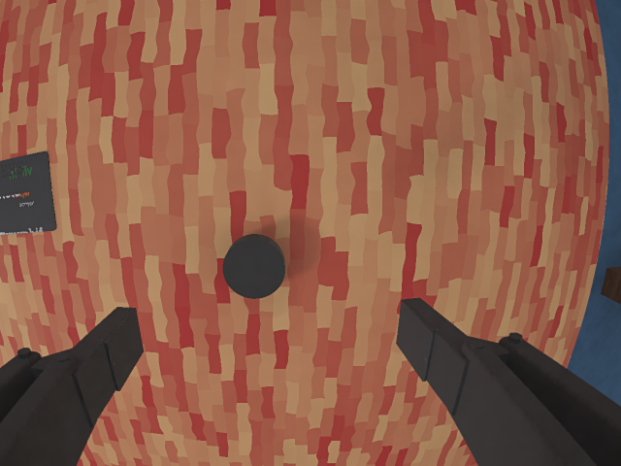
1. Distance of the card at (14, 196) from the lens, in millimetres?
Maybe 175 millimetres.
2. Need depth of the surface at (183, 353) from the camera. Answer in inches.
It's roughly 8.3 inches from the lens.
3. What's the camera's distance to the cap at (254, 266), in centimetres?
It's roughly 18.9 centimetres from the lens.
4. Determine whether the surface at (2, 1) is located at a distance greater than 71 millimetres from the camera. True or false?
true
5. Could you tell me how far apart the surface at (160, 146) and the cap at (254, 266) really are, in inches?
Looks like 3.5 inches.
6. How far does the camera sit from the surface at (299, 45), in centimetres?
About 17.8 centimetres.
